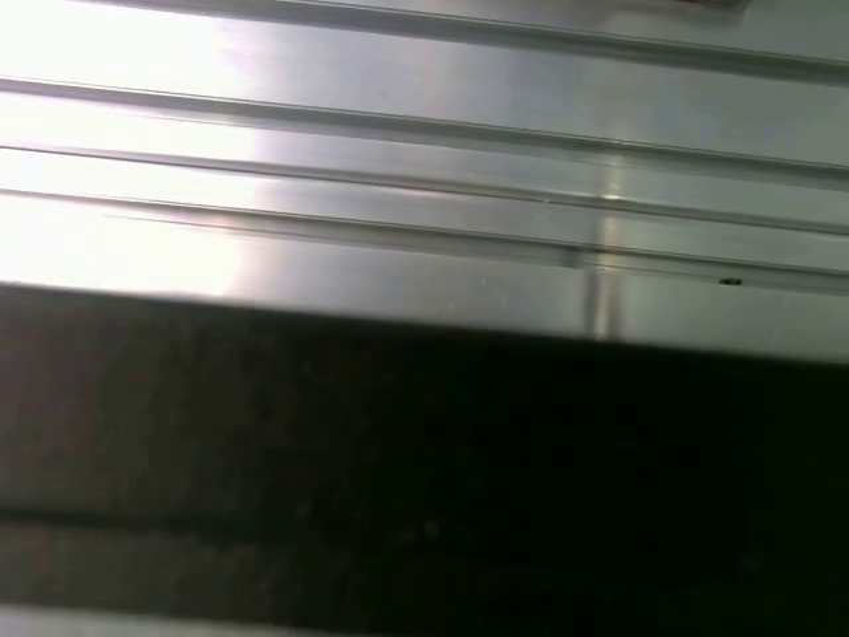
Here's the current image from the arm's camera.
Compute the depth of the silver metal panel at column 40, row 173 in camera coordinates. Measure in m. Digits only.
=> 0.194
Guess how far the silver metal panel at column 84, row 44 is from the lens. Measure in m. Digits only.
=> 0.191
